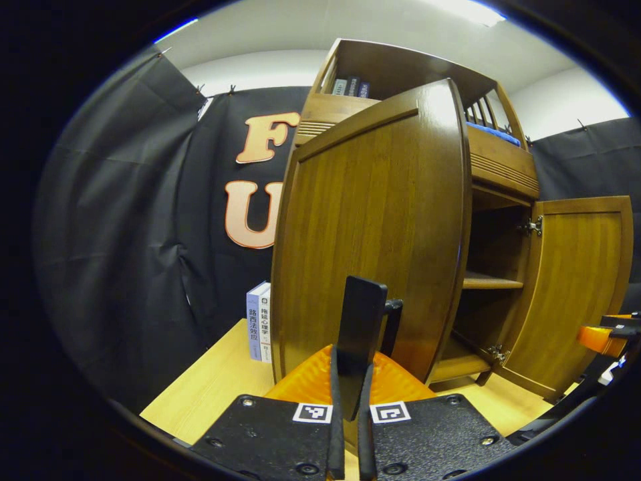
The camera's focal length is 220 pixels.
need distance point column 488, row 324 to the point located at column 394, row 326

527 mm

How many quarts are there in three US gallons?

12 quarts

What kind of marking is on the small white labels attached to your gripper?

They carry black-and-white square patterns that look like fiducial markers.

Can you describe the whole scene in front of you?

A brown wooden cabinet stands on a light wooden surface with its doors open, showing shelves inside. Black cloth hangs behind it with large letters on it, and a couple of books stand beside the cabinet. My black and orange gripper is at the bottom of the view.

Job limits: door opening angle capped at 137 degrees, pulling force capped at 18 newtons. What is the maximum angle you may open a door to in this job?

The door opening angle is capped at 137 degrees.

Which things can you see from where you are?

I can see a brown wooden cabinet with open doors, upright books, black curtains with large letters, a light wooden surface, and black and orange gripper parts.

